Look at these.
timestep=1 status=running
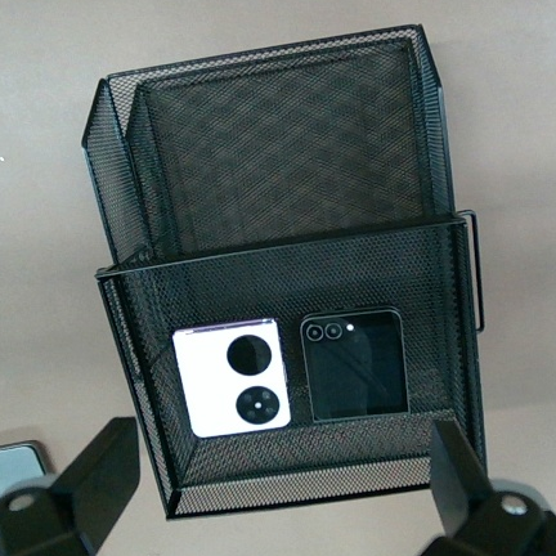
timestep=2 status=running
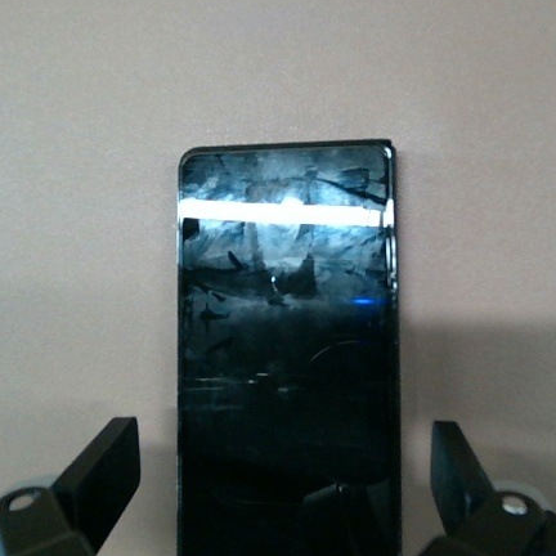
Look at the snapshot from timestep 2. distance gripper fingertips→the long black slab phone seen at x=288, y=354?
2.7 centimetres
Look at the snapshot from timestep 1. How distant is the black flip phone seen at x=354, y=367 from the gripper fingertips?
19.5 centimetres
